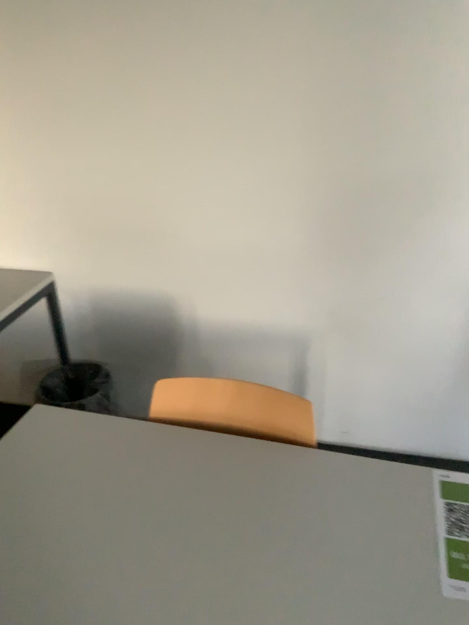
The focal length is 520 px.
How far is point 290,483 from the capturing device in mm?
1080

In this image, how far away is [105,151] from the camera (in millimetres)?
1885

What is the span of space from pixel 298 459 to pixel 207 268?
1.01 metres

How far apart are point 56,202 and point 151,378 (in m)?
0.83

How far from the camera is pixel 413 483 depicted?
107cm

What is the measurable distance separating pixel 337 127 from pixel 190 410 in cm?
101

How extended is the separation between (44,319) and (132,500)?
4.77 ft

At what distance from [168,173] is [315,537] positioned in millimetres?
1332

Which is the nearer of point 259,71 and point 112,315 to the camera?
point 259,71

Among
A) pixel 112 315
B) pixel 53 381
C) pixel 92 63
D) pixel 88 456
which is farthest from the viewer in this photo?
pixel 53 381

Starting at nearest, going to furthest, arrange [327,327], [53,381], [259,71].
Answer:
[259,71] < [327,327] < [53,381]

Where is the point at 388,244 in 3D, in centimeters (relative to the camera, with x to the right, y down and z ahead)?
(53, -21, 181)

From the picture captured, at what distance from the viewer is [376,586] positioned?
874 mm

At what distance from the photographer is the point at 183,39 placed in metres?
1.66

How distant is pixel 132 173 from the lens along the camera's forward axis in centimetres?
190

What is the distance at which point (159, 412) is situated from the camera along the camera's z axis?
131 centimetres

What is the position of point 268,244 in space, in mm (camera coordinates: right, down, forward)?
(128, -224, 1905)

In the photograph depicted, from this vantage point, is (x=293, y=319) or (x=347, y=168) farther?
(x=293, y=319)

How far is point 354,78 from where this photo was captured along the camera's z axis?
1.60 meters

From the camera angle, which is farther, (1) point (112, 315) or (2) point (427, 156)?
(1) point (112, 315)

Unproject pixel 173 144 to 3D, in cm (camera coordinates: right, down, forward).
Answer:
(-21, -56, 182)

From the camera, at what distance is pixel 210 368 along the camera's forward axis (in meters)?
2.21

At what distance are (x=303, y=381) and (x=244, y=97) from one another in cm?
110
